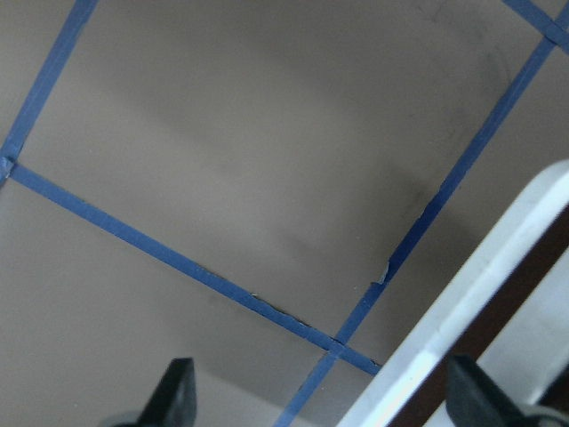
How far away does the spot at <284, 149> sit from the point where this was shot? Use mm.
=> 253
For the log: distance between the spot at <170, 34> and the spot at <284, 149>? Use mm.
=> 92
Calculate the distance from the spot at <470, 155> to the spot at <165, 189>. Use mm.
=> 194
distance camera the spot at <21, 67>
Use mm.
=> 230
